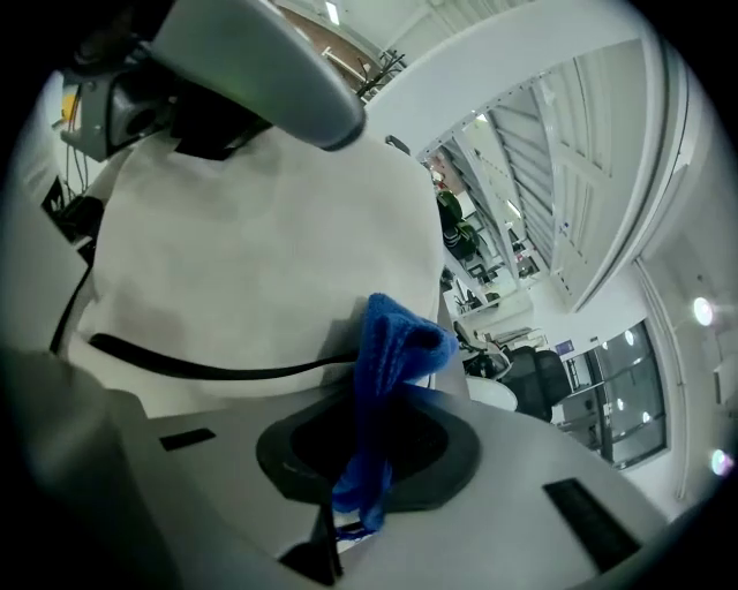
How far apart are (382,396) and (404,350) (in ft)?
0.092

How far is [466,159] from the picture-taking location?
0.567m

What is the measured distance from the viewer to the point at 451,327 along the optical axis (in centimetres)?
51.9

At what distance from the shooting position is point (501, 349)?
823mm

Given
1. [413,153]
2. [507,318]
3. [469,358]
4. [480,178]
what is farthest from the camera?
[507,318]

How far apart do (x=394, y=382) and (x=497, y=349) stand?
1.022 metres

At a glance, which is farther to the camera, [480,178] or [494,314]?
[494,314]

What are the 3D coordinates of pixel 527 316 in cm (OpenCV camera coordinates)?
(408.5, 53.3, 369.8)

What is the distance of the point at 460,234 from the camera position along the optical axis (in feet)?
3.792

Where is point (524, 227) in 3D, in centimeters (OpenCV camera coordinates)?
(179.4, -81.9, 160.2)

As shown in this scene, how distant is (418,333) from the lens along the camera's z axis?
0.098 metres

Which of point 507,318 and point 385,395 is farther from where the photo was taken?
point 507,318

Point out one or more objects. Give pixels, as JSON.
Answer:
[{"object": "cream fabric", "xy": [254, 255]}, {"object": "cloth", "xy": [392, 334]}]

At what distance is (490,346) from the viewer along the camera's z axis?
848mm

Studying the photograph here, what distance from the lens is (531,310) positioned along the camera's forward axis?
144.38 inches

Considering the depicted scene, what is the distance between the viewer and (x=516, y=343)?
364.6cm

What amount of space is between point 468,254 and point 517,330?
4.099 m

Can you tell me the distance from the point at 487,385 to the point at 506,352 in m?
0.376
